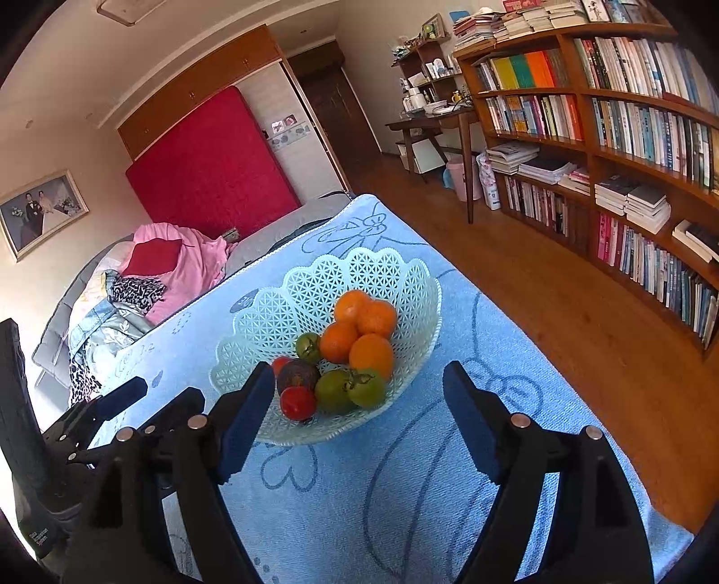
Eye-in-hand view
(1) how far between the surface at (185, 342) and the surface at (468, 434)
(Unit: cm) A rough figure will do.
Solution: 50 cm
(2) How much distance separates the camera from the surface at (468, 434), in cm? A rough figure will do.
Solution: 8 cm
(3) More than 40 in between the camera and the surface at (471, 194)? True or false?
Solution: True
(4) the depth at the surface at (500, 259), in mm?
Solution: 1340 mm
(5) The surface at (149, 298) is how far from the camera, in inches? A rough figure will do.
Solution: 46 in
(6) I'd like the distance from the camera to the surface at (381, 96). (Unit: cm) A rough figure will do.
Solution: 328 cm
